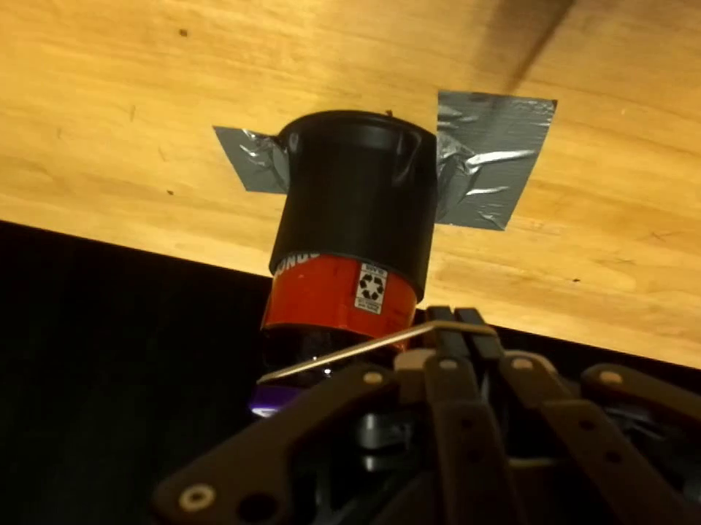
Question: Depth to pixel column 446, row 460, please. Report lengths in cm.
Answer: ~8 cm.

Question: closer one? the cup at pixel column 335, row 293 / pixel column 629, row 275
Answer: The cup at pixel column 335, row 293.

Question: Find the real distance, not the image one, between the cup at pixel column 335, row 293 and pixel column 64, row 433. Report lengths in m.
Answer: ~0.67 m.

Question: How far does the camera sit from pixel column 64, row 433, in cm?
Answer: ~73 cm.

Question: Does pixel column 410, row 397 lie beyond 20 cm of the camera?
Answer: No.

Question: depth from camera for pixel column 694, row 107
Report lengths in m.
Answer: ~0.21 m.

